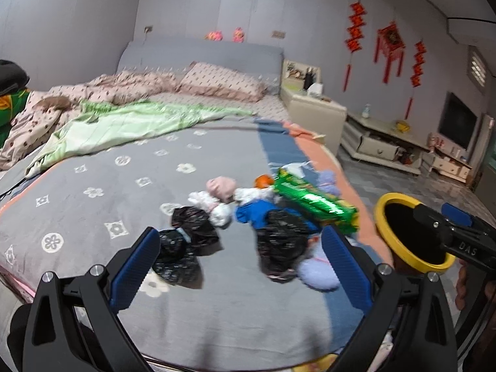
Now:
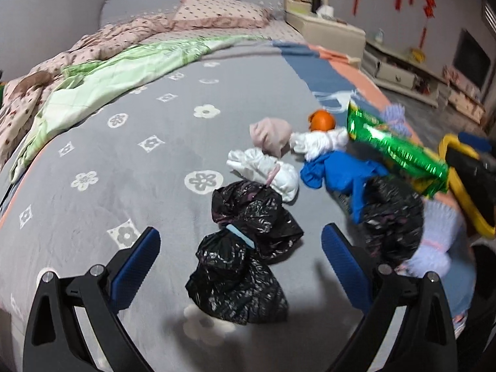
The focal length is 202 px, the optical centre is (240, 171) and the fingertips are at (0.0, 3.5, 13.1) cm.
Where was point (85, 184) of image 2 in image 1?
[93, 194]
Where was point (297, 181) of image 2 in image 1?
[228, 215]
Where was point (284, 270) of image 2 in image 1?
[206, 260]
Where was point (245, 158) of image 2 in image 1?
[198, 196]
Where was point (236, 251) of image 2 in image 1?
[177, 239]
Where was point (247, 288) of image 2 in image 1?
[180, 263]
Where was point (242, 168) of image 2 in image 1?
[196, 202]
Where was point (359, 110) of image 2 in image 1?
[288, 174]
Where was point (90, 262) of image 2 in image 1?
[88, 237]
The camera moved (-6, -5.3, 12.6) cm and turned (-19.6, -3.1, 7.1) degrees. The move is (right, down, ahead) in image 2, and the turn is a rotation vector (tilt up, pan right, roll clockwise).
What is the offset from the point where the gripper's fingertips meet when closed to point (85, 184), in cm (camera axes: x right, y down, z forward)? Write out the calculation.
In image 1: (93, 194)
Lens distortion: too large to triangulate
Depth by eye ≈ 22.7 cm
Right of the camera ≈ -22.3 cm
Down from the camera ≈ 1.9 cm
Offset = (right, down, depth) − fingertips = (-22.3, 1.9, 22.7) − (0.0, 3.5, 13.1) = (-22.3, -1.6, 9.6) cm
Is that point where the fingertips would close? no
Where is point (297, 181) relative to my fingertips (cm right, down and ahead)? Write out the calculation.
In image 1: (228, 215)
Lens distortion: small
Without the rotation = (228, 215) rotated by (19.6, 3.1, -7.1) degrees = (240, 146)
Disparity in x = 240 − 297 = -57 px
Pixels from centre = 240 − 240 = 0 px
Depth = (focal length × move right − pixels from centre × move ahead) ÷ disparity = (202 × (-6) − 0 × 12.6) ÷ (-57) = (-1212 − 0) ÷ (-57) = -1212 ÷ (-57) = 21.3 cm
Right of the camera = (x − centre x) × depth ÷ focal length = (297 − 240) × 21.3 ÷ 202 = 6.0 cm
Down from the camera = (y − centre y) × depth ÷ focal length = (181 − 171) × 21.3 ÷ 202 = 1.1 cm
Offset = (right, down, depth) − fingertips = (6.0, 1.1, 21.3) − (0.0, 3.5, 13.1) = (6.0, -2.4, 8.2) cm
Is that point where the fingertips would close? no
